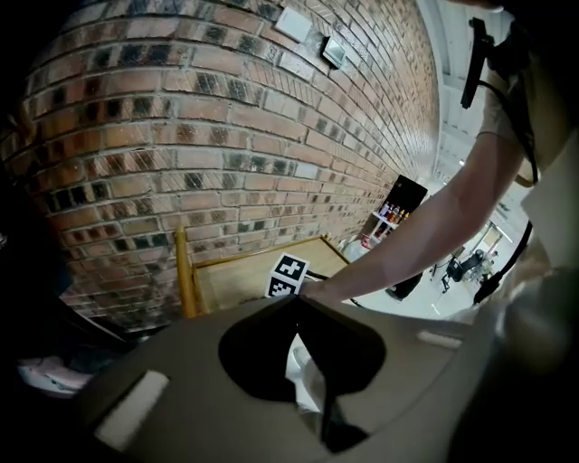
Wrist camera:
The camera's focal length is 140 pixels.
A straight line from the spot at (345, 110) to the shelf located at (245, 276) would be 72 cm long.
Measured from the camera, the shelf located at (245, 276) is 44 cm away.
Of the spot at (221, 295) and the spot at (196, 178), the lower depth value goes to the spot at (196, 178).
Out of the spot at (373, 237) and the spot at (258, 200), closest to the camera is the spot at (258, 200).
